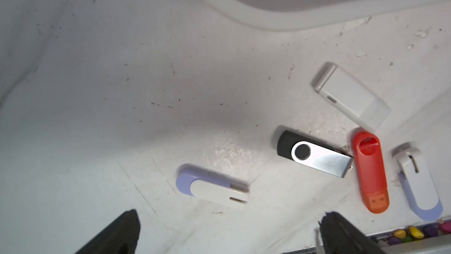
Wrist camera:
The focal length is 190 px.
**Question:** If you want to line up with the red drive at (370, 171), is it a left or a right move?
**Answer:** right

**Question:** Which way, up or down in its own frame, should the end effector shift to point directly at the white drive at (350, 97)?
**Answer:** up

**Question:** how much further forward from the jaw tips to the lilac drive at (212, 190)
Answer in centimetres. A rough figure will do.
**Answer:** 5 centimetres

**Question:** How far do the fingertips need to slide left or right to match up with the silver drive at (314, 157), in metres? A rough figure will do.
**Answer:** 0.06 metres to the right

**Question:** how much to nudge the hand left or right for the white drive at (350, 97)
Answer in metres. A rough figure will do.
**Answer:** 0.08 metres to the right

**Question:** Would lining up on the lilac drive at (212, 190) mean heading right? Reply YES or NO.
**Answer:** NO

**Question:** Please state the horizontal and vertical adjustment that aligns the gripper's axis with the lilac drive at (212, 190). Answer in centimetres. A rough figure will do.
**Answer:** 2 centimetres to the left, then 3 centimetres down

